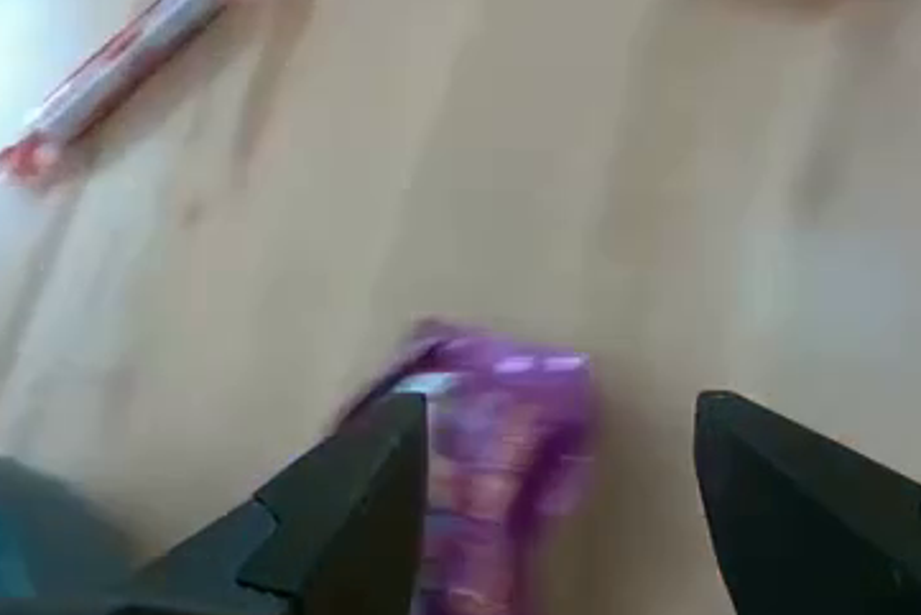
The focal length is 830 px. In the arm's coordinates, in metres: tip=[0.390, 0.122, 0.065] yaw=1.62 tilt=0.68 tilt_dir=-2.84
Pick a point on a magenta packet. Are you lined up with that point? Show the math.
Magenta packet: pixel (491, 498)
Where the gripper would land if lowered vertically: (614, 480)
Gap right in the picture: about -0.023 m
Gap up in the picture: about -0.005 m
Picture right, in the arm's axes = (cos(yaw), sin(yaw)) = (cos(1.62), sin(1.62)) = (-0.049, 0.999)
Picture up, in the arm's axes = (-sin(yaw), cos(yaw)) = (-0.999, -0.049)
Move = gap right * picture right + gap up * picture up = -0.023 * (-0.049, 0.999) + (-0.005) * (-0.999, -0.049) = (0.006, -0.023) m
Target = tip + move = (0.390, 0.122) + (0.006, -0.023) = (0.396, 0.099) m
Distance to move = sqrt(0.006^2 + (-0.023)^2) = 0.024 m
Lined up (within 0.02 m)? 0.024 >= 0.02, so no
